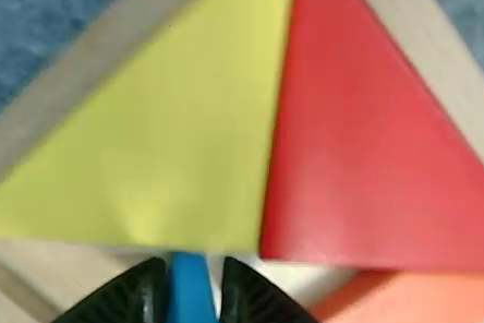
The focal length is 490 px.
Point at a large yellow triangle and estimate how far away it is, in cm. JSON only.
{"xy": [156, 165], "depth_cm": 10.6}
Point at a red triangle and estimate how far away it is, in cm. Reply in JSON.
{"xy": [378, 184], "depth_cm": 10.3}
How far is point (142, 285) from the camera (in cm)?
10.8
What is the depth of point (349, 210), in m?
0.105
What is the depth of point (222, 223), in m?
0.110
